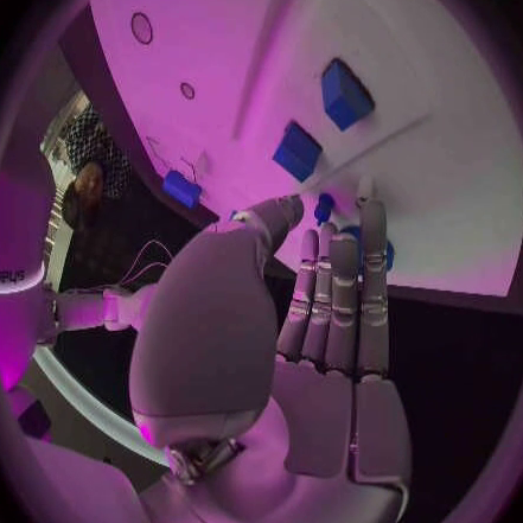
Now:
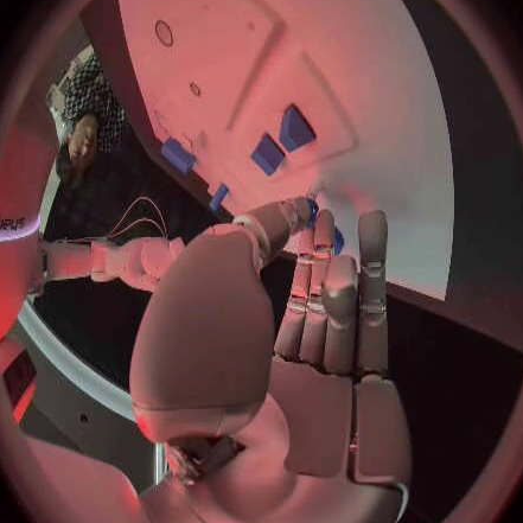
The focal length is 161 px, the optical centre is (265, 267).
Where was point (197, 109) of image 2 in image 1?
[193, 119]
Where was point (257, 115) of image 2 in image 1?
[277, 98]
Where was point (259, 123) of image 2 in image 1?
[280, 111]
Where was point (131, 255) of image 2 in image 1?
[142, 302]
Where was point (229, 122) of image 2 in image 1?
[236, 123]
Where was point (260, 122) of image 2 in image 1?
[282, 108]
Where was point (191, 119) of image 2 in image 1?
[188, 136]
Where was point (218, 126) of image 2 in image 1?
[223, 134]
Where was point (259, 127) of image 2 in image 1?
[281, 116]
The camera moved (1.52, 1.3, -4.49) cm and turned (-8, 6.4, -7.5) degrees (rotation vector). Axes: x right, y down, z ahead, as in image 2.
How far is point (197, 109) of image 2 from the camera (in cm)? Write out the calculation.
Match in image 1: (193, 119)
Lens distortion: too large to triangulate
Depth: about 12.5 cm
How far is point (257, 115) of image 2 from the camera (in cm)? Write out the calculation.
Match in image 1: (277, 98)
Lens distortion: too large to triangulate
Depth: about 10.3 cm
